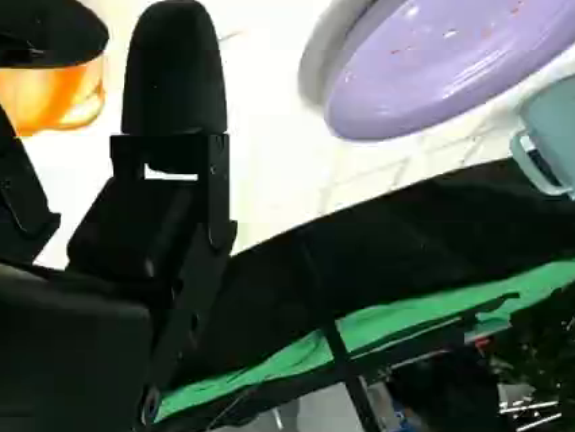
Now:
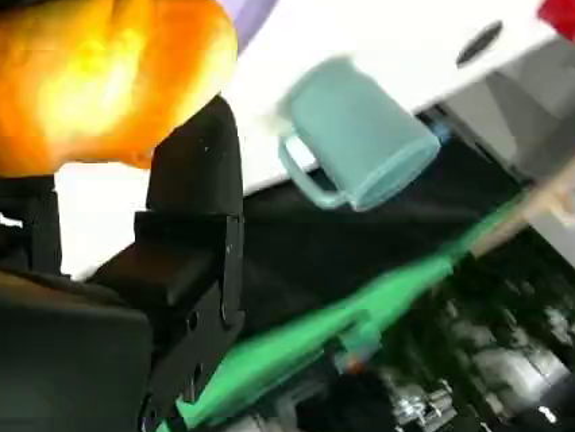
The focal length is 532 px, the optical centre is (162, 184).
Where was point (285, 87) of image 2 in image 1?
[528, 92]
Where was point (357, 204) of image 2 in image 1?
[572, 196]
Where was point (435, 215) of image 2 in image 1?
out of view
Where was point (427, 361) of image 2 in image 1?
[540, 357]
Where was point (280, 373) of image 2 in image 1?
[416, 332]
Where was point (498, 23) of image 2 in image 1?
out of view
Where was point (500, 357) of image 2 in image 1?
out of view
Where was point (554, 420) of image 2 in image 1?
out of view
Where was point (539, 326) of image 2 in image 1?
out of view
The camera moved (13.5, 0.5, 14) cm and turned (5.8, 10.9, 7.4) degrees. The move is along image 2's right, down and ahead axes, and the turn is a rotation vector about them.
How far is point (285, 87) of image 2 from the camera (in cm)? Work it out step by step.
In image 1: (528, 92)
Lens distortion: too large to triangulate
Depth by eye ≈ 39.9 cm
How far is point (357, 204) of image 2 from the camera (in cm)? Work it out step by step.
In image 1: (572, 196)
Lens distortion: too large to triangulate
Depth by eye ≈ 40.8 cm
